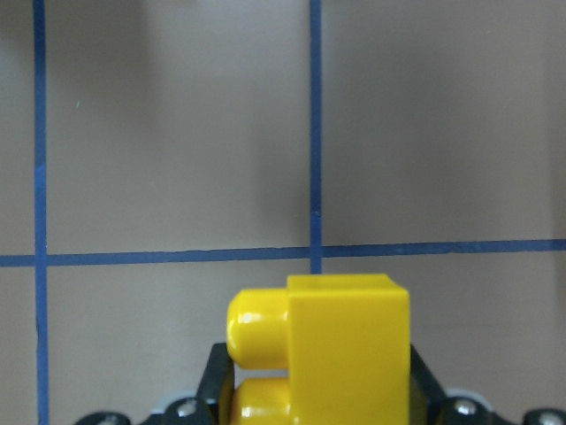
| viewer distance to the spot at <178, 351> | 35.4 centimeters. |
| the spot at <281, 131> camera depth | 35.7 centimeters. |
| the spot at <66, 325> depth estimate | 35.3 centimeters. |
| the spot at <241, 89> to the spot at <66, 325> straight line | 25.4 centimeters. |
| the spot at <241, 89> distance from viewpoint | 35.7 centimeters. |
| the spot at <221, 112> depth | 35.6 centimeters. |
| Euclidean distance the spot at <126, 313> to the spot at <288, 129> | 21.3 centimeters. |
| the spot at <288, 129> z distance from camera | 35.7 centimeters. |
